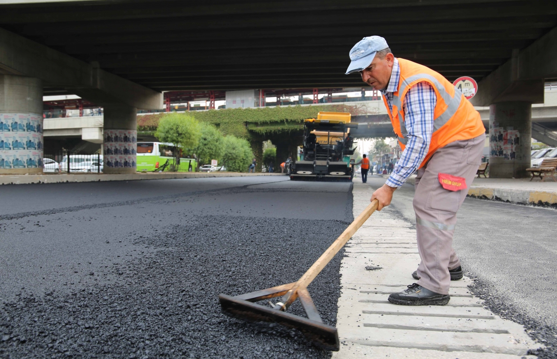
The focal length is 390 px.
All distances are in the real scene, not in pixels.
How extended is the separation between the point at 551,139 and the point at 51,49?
120ft

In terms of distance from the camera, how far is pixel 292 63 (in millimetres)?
15328

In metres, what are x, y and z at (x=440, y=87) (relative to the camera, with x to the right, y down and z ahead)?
(0.93, -0.52, 2.23)

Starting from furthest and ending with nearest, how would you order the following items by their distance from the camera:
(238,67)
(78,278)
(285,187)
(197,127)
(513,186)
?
(197,127) > (238,67) > (285,187) > (513,186) > (78,278)

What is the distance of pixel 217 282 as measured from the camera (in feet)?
8.23

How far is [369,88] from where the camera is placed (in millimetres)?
27391

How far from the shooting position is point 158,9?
1059 cm

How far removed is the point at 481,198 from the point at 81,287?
31.7 ft

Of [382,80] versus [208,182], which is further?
[208,182]

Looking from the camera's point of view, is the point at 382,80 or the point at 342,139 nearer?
the point at 382,80

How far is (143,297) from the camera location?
87.0 inches

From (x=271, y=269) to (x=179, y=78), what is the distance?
16781 millimetres

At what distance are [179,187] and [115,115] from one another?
8971mm

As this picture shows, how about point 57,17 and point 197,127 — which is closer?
point 57,17

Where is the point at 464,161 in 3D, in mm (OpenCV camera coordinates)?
(1078, -103, 2264)

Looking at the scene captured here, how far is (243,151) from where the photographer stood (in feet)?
117

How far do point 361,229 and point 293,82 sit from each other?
1490 cm

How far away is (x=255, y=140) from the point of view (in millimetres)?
39844

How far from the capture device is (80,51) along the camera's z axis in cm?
1433

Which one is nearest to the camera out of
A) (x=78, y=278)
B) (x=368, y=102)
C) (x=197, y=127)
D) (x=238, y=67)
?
(x=78, y=278)

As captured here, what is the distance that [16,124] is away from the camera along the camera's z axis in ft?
44.0

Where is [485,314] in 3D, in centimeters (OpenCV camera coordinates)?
(108, 71, 205)

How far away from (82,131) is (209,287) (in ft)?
153
